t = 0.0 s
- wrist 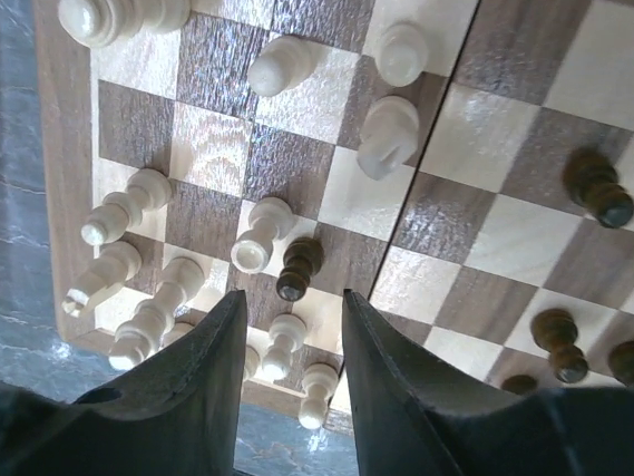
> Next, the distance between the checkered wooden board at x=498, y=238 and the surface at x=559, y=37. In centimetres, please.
6.7 centimeters
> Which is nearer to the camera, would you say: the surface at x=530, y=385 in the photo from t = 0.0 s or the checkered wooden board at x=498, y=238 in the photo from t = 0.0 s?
the checkered wooden board at x=498, y=238 in the photo from t = 0.0 s
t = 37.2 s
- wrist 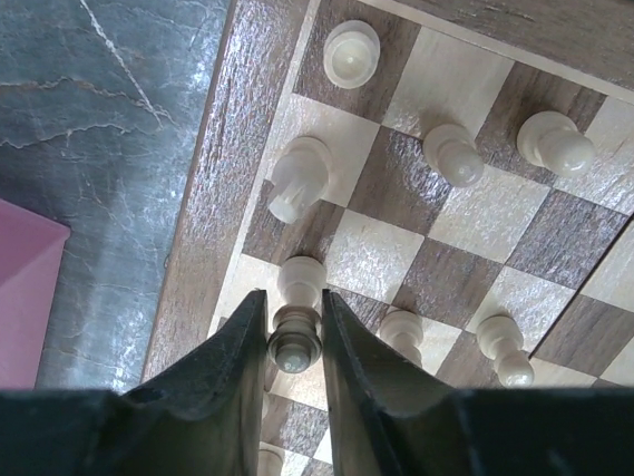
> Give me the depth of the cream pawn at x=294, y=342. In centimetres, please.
13.3 centimeters
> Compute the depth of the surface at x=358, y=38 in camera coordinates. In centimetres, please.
11.5 centimeters
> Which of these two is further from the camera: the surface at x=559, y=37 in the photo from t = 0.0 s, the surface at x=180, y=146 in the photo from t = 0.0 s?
the surface at x=180, y=146 in the photo from t = 0.0 s
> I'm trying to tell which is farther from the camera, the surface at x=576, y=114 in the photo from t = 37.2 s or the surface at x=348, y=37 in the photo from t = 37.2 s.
the surface at x=576, y=114 in the photo from t = 37.2 s
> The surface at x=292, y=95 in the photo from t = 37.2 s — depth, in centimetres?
15.2 centimeters
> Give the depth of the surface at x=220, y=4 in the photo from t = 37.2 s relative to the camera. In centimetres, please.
16.4 centimeters
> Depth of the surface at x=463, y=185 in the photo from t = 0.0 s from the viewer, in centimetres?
16.7 centimeters
